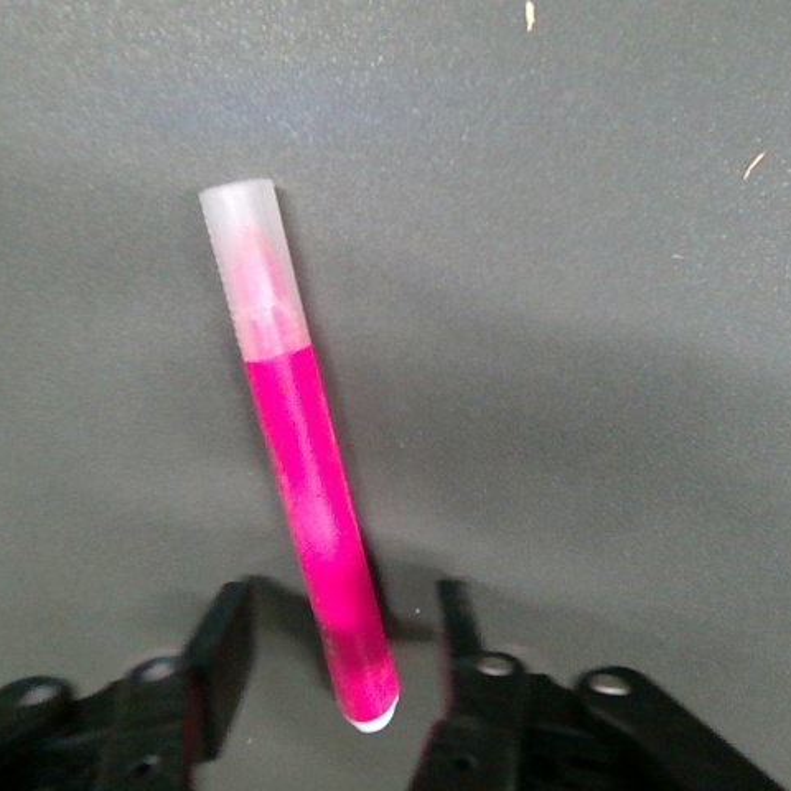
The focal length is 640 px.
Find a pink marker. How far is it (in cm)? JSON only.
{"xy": [243, 218], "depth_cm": 13.1}
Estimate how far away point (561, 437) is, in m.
0.149
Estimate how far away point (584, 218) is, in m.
0.135
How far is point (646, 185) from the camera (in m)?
0.133
